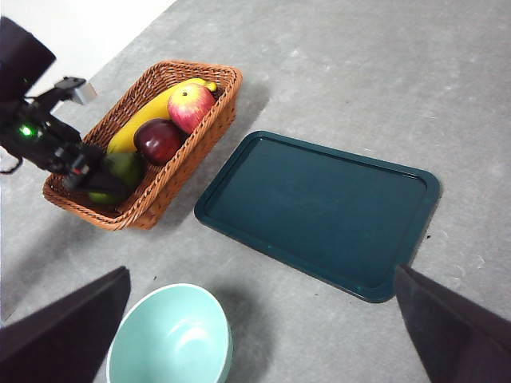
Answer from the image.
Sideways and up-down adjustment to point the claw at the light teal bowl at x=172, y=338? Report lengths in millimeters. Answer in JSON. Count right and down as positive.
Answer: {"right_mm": -94, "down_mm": 211}
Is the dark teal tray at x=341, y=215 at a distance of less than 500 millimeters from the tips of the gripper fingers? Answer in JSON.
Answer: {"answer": true}
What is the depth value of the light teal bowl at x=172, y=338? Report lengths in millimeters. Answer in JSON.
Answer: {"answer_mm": 380}
